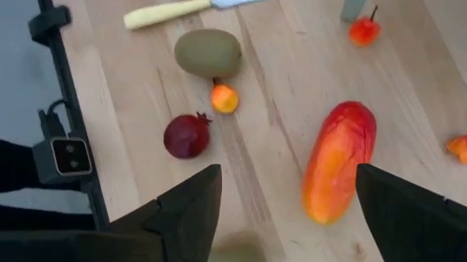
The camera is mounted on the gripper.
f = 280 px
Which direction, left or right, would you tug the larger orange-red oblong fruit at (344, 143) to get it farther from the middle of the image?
right

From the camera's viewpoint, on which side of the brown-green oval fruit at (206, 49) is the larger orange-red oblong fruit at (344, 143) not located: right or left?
left

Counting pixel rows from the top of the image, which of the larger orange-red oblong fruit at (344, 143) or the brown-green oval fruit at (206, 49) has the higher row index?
the larger orange-red oblong fruit

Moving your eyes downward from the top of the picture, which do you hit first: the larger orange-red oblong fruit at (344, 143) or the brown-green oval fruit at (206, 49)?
the brown-green oval fruit

